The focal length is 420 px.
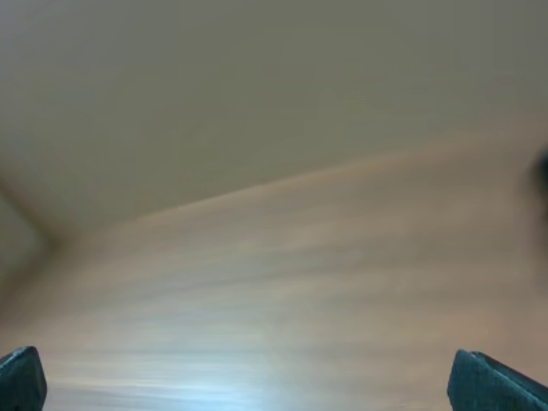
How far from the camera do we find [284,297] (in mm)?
457

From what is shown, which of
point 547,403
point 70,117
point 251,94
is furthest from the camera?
point 70,117

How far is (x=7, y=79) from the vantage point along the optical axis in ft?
2.373

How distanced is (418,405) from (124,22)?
22.96 inches

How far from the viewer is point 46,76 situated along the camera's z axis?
0.691 m

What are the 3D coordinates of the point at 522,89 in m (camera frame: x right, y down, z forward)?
(0.289, -0.135, 0.502)

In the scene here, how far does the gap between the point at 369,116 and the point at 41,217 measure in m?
0.810

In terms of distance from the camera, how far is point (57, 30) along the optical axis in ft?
2.056

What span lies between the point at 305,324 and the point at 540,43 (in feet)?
1.285

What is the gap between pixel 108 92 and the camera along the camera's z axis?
2.224 ft

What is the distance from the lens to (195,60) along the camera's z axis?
1.950ft

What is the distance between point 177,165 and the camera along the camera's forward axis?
740 mm

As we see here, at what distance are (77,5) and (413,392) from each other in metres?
0.633

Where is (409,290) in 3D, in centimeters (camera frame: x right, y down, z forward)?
(12.1, 7.7, 38.2)

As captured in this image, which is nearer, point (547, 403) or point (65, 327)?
point (547, 403)

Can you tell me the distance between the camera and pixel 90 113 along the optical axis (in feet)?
2.353

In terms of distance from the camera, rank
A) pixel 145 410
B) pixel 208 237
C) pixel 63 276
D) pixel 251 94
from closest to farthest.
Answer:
pixel 145 410 → pixel 251 94 → pixel 208 237 → pixel 63 276

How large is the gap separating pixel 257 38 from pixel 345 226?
0.879 ft

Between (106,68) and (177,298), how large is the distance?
37.3cm

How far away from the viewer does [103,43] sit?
0.620 meters

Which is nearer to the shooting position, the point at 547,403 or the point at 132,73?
the point at 547,403

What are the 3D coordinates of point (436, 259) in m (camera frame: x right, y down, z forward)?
(0.151, 0.050, 0.396)
